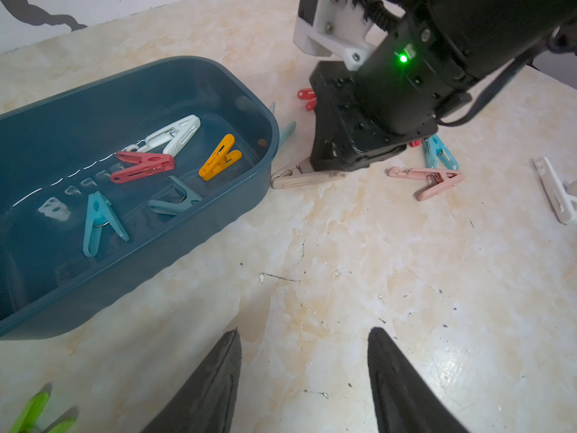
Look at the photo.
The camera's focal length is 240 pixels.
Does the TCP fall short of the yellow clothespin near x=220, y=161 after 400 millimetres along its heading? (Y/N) N
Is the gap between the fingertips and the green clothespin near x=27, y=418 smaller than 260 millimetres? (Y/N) Y
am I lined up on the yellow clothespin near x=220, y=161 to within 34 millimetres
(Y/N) N
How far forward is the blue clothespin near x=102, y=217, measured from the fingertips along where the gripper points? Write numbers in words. one hundred twenty-three millimetres
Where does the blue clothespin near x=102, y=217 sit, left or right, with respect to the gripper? left
